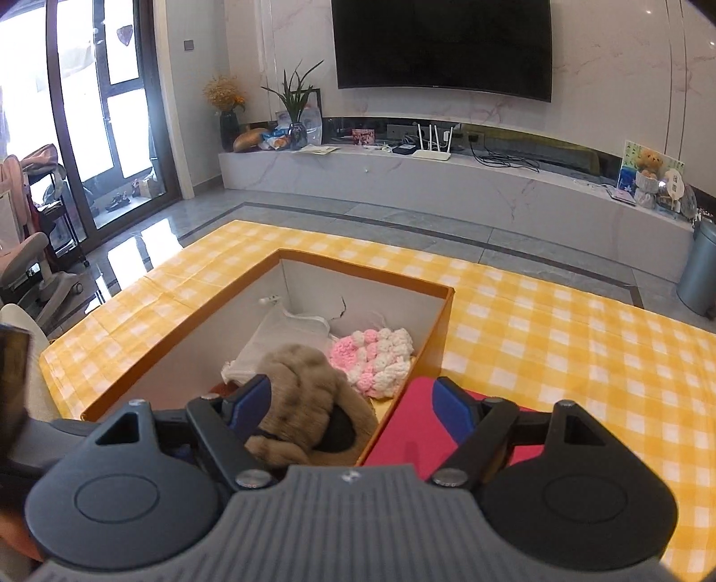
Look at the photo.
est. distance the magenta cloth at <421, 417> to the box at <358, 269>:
18.7 centimetres
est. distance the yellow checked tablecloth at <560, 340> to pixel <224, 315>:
41.0 centimetres
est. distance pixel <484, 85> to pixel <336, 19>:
92.5 centimetres
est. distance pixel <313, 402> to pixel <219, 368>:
18.3 centimetres
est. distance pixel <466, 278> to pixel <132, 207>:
264.8 centimetres
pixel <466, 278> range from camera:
50.0 centimetres
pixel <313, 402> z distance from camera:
21.2 centimetres
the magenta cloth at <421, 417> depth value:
18.6 centimetres
